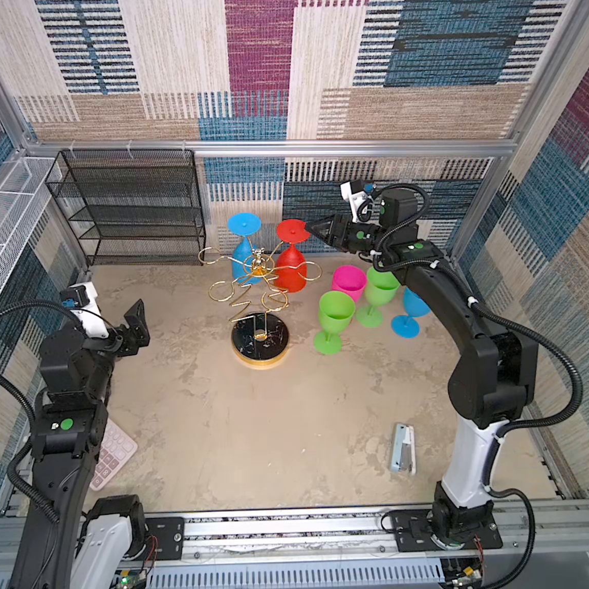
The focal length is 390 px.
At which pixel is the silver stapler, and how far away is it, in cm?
(404, 438), 84.6 cm
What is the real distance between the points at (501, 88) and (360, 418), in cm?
81.3
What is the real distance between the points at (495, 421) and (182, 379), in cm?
66.5
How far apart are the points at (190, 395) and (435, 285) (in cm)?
60.7
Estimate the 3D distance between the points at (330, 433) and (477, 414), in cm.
39.5
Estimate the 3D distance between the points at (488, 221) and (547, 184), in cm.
22.9
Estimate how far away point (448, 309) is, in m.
0.59
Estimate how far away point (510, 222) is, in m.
1.00
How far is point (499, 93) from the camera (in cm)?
88.4
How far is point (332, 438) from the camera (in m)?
0.87
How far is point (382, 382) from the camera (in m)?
0.96
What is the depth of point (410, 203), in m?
0.68
